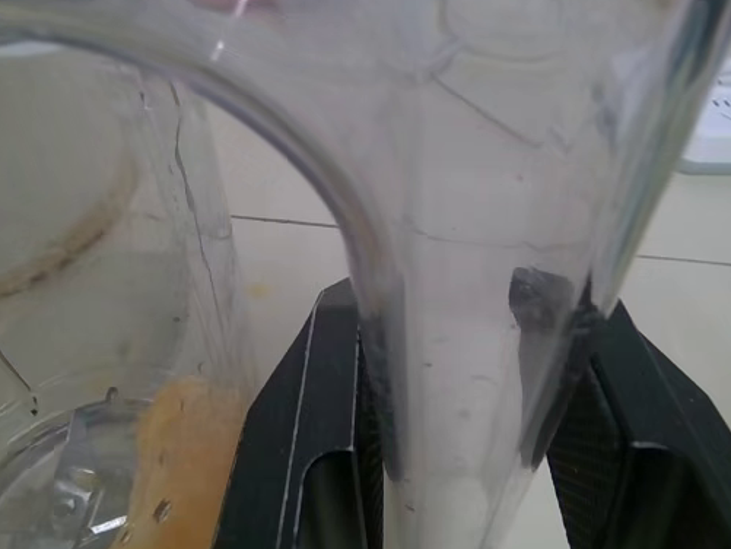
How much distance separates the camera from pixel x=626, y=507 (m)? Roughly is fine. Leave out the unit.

0.06

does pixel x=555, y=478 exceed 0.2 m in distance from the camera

no

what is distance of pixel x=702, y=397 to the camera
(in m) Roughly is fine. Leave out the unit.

0.06

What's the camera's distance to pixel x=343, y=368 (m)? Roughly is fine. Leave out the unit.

0.07

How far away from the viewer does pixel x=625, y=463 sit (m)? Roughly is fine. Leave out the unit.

0.06

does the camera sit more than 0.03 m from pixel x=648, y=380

yes

